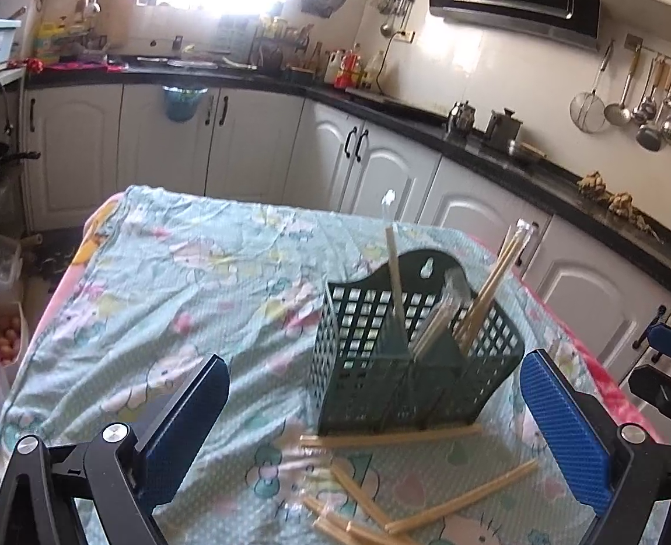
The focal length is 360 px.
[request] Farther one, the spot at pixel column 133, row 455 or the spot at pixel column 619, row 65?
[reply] The spot at pixel column 619, row 65.
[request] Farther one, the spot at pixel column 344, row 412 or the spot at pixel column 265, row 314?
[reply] The spot at pixel column 265, row 314.
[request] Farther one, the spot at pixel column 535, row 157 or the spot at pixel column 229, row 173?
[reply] The spot at pixel column 229, row 173.
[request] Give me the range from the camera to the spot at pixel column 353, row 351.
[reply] 34.9 cm, roughly.
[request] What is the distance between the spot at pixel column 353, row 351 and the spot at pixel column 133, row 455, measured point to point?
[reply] About 29.2 cm apart.
